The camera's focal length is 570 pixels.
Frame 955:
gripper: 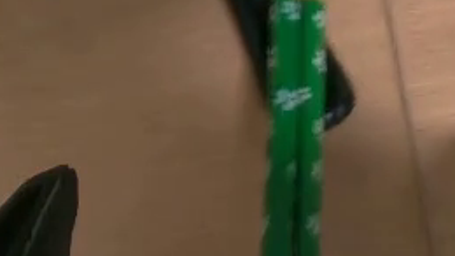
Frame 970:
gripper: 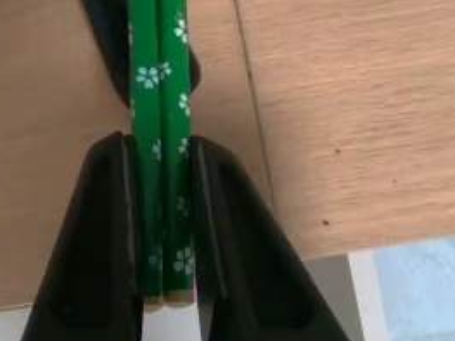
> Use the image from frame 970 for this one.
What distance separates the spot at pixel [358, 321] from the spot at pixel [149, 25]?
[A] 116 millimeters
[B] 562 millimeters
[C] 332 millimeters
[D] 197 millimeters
C
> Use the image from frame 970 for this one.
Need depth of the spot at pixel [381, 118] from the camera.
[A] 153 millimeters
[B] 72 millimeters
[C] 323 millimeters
A
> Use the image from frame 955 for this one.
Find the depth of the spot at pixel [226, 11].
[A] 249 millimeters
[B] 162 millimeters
B
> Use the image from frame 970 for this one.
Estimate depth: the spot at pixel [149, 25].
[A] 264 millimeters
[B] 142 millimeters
B
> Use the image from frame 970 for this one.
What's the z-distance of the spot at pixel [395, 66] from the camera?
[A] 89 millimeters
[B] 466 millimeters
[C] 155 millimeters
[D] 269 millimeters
C
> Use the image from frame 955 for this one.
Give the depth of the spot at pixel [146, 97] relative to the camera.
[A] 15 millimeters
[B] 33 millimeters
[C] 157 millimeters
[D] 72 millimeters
C
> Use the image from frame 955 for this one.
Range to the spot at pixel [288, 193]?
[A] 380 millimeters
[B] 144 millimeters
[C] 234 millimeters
B
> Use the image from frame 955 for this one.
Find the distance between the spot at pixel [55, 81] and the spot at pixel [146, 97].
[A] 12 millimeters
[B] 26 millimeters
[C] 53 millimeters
B
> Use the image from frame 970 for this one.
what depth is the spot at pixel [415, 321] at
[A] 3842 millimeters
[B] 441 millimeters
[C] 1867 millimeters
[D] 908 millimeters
D
